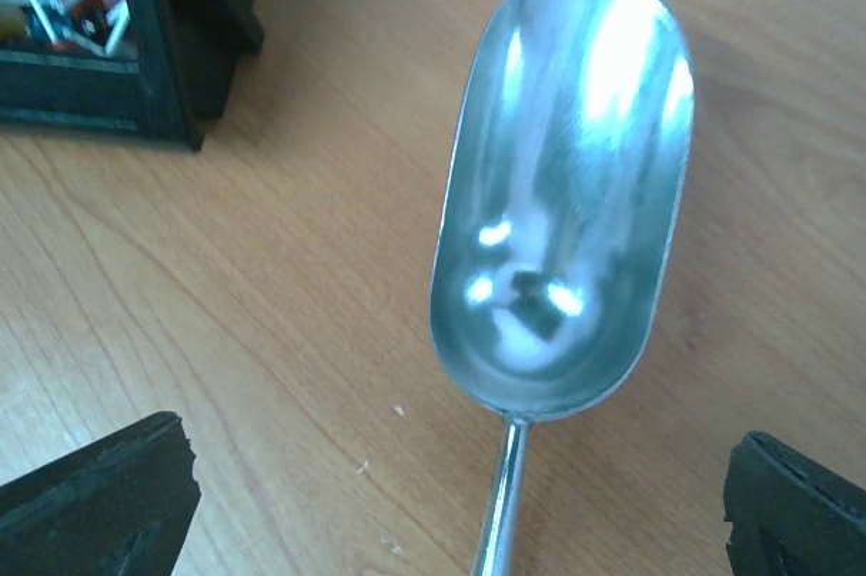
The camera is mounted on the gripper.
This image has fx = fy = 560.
(1) To get the black lollipop bin at (116, 32) more centred, should the arm rotate the camera a bit right?
Solution: no
(2) If the camera swivels sideways, in which direction, right or left, is the black lollipop bin at (116, 32) lost before it is ever centred?
Solution: right
